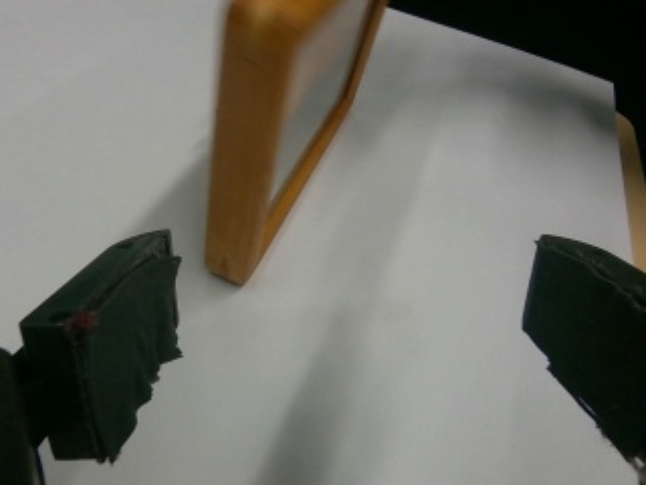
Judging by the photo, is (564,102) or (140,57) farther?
(564,102)

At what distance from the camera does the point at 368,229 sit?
237 mm

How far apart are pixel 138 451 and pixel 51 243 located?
0.341 ft

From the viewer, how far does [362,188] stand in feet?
0.845

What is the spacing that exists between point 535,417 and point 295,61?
16.9 centimetres

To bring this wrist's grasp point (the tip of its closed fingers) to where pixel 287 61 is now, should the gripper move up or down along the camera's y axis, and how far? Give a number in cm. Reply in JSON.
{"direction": "up", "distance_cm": 5.9}

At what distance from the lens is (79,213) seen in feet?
0.684

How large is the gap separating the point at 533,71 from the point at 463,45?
68 millimetres

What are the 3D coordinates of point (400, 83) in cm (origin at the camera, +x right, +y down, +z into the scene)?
(6.1, -12.4, 34.4)

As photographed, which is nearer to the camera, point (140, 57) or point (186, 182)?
point (186, 182)

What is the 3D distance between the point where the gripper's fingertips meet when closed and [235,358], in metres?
0.085

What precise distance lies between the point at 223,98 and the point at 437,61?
0.985ft

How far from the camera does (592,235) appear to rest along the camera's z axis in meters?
0.268

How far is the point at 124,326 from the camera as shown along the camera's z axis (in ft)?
0.239

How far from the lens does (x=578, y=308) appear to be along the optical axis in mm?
82

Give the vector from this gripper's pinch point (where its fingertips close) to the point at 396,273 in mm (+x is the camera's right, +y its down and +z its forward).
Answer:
(30, 8, 107)

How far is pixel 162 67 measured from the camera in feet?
0.986

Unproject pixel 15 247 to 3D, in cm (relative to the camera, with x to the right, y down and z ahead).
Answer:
(-13.7, 0.2, 19.0)

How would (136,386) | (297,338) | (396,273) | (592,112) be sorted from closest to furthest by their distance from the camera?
1. (136,386)
2. (297,338)
3. (396,273)
4. (592,112)

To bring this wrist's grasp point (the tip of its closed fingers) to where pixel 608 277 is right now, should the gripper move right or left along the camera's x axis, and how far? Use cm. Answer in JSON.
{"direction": "right", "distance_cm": 4.3}

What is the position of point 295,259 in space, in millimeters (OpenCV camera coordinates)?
(-13, 8, 215)

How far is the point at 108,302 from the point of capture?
0.068m

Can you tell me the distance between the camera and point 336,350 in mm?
187

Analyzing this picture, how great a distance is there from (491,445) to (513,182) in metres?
0.175

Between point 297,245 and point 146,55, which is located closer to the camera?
point 297,245

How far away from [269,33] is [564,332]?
4.02 inches

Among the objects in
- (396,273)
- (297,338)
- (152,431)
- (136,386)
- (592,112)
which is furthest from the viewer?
(592,112)
